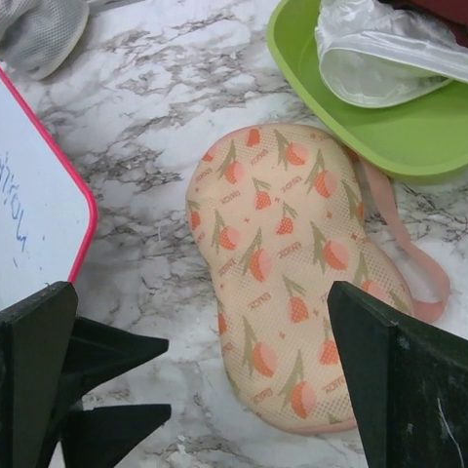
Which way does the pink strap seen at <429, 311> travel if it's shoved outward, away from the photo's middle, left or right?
right
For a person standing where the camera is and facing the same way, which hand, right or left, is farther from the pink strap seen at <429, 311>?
left
